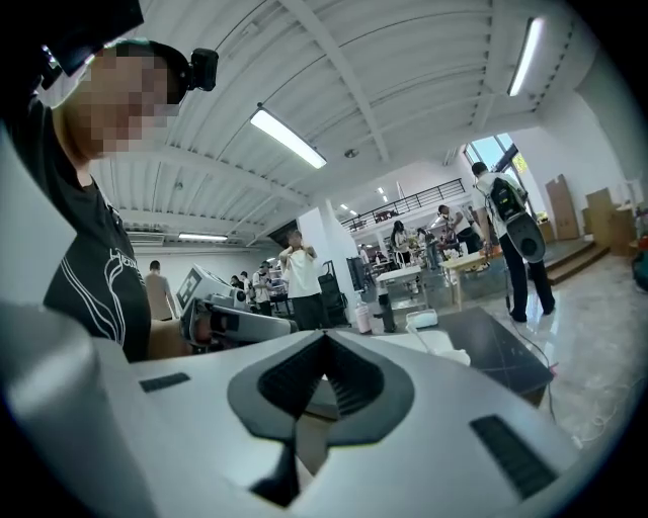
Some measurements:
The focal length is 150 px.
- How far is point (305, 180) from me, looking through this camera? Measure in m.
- Approximately 2.633 metres.
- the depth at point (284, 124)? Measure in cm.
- Approximately 116.8 centimetres.
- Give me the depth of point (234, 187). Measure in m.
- Approximately 2.226 metres.
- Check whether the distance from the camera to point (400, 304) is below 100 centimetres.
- No.
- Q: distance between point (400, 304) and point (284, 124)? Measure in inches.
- Approximately 118.7 inches.
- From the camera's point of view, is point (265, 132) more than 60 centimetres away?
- Yes.
